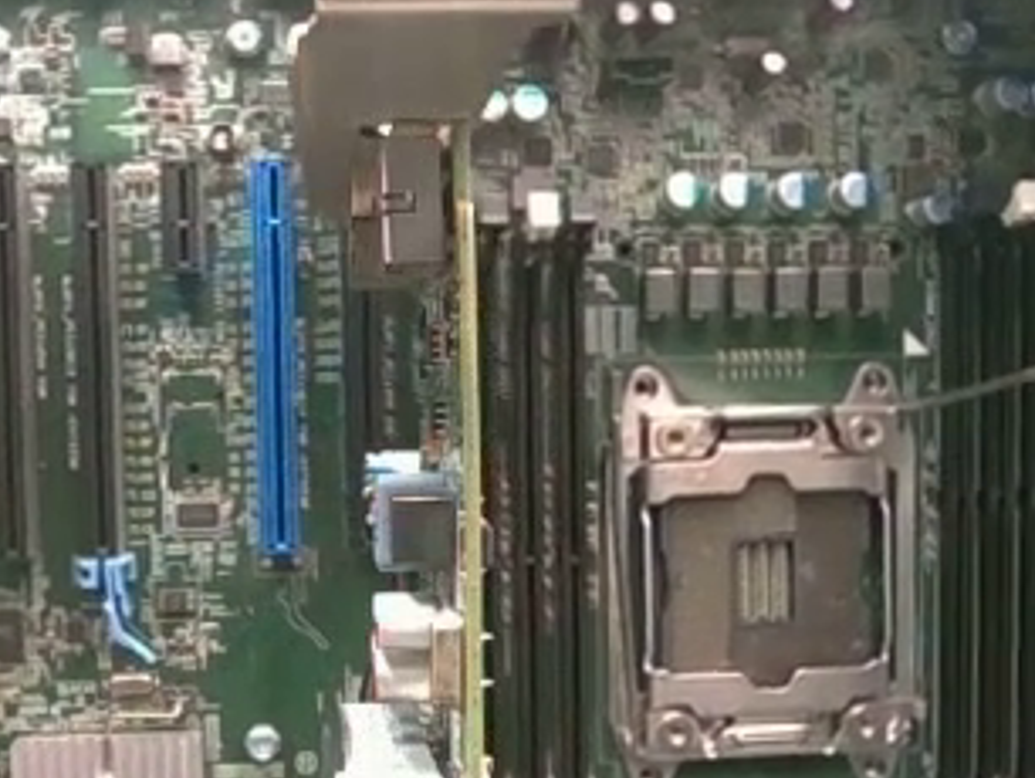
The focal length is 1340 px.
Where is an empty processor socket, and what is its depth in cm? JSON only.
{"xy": [762, 573], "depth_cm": 31.9}
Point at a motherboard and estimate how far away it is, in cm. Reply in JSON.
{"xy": [170, 488], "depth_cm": 31.3}
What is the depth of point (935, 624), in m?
0.324
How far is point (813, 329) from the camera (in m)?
0.318
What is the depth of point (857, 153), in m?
0.317
